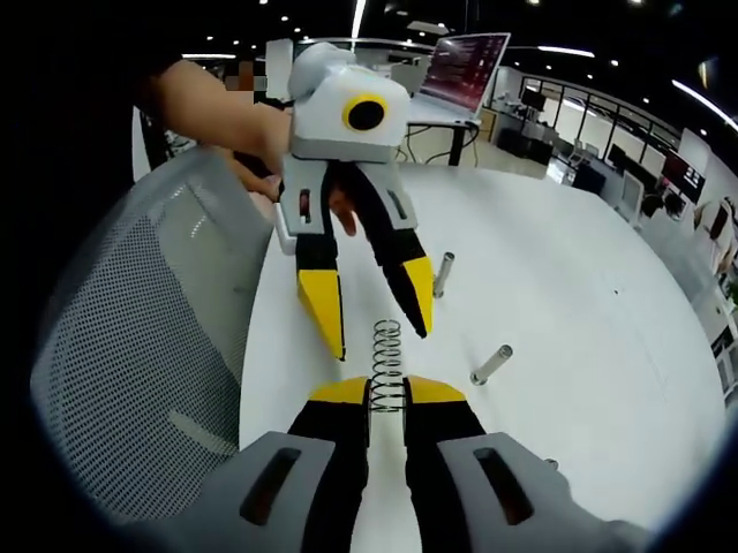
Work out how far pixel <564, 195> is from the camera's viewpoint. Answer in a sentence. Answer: The distance from the camera to pixel <564, 195> comes out to 62.0 cm.
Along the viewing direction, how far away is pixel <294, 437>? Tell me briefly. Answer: The camera sees pixel <294, 437> at a depth of 5.7 cm.
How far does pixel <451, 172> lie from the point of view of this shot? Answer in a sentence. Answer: As far as I can tell, pixel <451, 172> is 58.4 cm from the camera.
